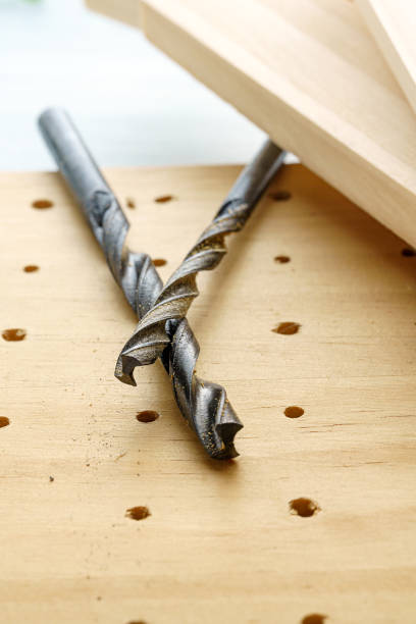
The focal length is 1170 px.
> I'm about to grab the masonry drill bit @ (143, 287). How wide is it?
1.0 centimetres
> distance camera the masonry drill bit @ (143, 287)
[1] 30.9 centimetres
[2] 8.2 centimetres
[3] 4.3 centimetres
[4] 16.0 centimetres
1
